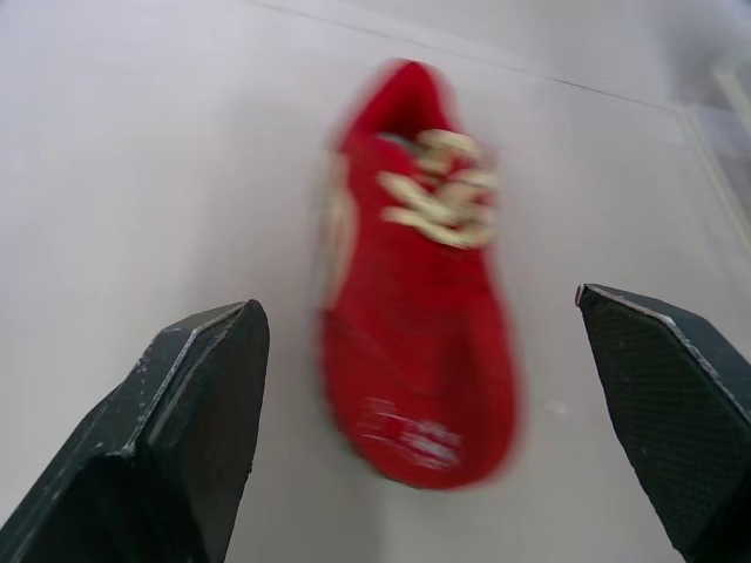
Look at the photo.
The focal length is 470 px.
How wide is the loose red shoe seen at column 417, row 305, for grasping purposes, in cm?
6.2
